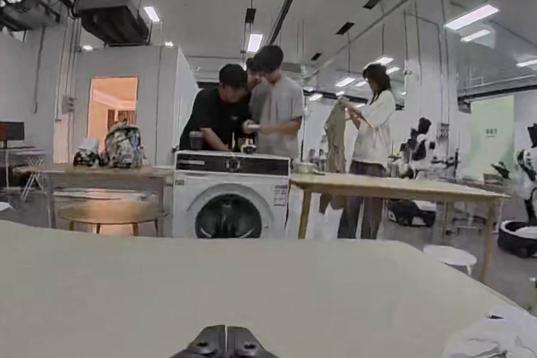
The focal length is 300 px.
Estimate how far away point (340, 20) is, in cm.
783.0
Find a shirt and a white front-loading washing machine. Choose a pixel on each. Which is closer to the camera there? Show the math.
Shirt: at (283, 103), depth ≈ 204.5 cm
White front-loading washing machine: at (223, 194), depth ≈ 151.3 cm
Comparison: 151.3 < 204.5
Closer to the camera: white front-loading washing machine
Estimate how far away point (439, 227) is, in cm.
376.3
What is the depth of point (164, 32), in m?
8.246
